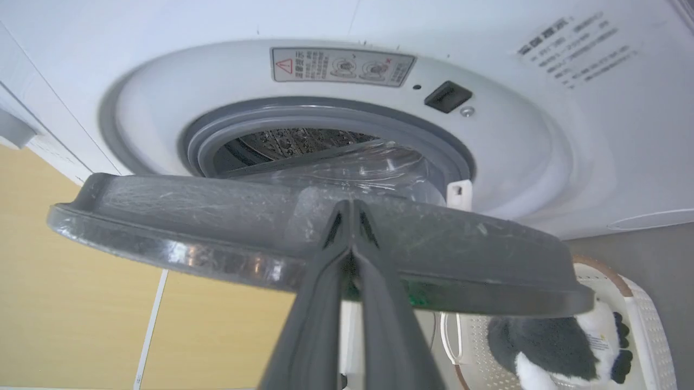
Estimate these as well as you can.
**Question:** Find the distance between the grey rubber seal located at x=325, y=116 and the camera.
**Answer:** Approximately 7.7 inches.

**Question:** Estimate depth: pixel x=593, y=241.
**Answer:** Roughly 17.6 inches.

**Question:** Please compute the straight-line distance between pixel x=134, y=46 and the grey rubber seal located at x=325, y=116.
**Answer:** It's about 4.5 inches.

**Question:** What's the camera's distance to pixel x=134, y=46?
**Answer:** 4.8 inches from the camera.

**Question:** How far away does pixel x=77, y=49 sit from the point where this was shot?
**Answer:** Estimated at 4.9 inches.

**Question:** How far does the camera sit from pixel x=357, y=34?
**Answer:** The camera is 4.4 inches from pixel x=357, y=34.

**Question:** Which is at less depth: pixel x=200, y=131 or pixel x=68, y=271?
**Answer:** Going with pixel x=200, y=131.

